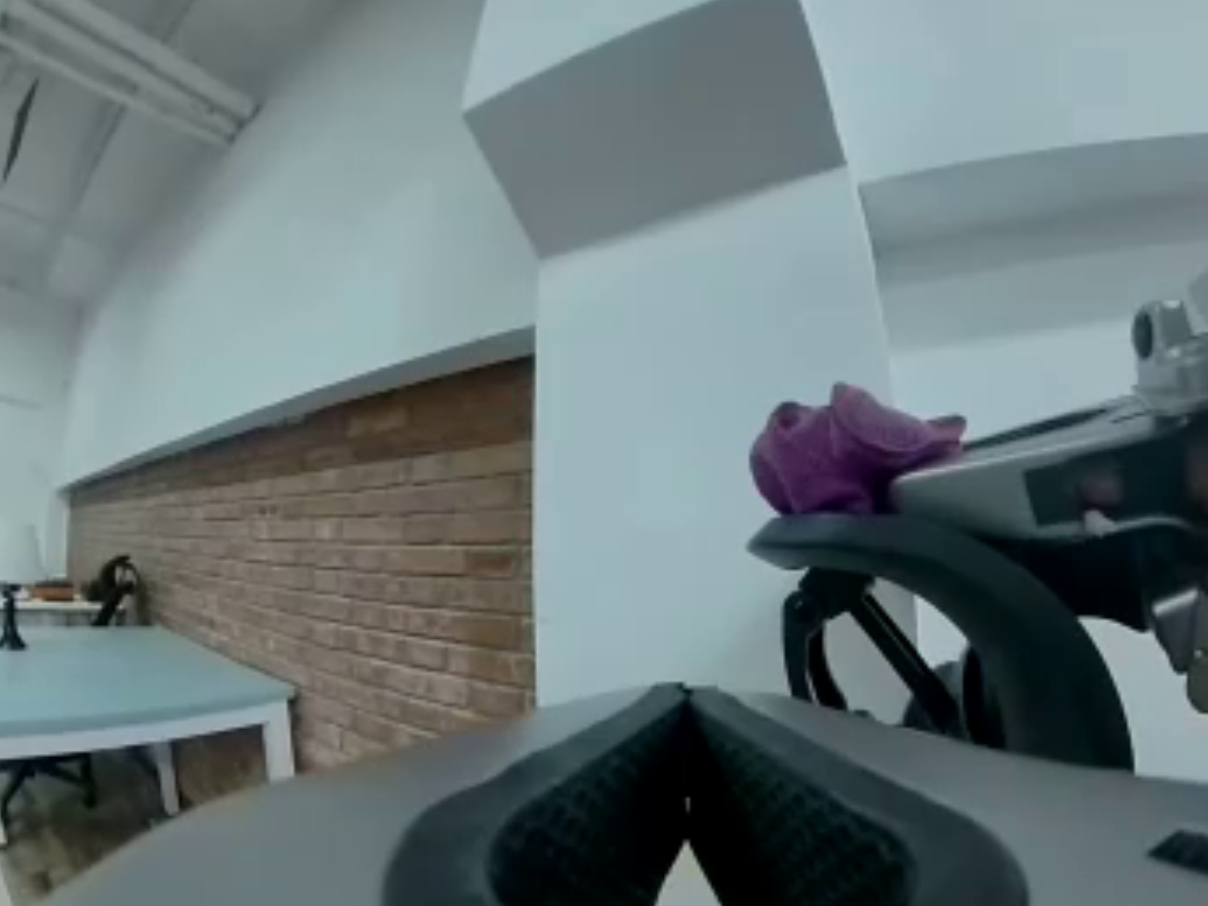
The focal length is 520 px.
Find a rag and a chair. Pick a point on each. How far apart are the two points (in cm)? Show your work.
Rag: at (849, 442), depth: about 18.2 cm
Chair: at (971, 606), depth: about 14.1 cm
Offset in the image plane: about 5.5 cm
Depth offset = 18.2 - 14.1 = 4.1 cm
Straight-line distance = sqrt(offset in the image plane^2 + depth offset^2) = sqrt(5.5^2 + 4.1^2) = 6.9 cm
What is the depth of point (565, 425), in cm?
59.9
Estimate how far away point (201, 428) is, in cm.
122.7
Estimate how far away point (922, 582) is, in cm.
15.5
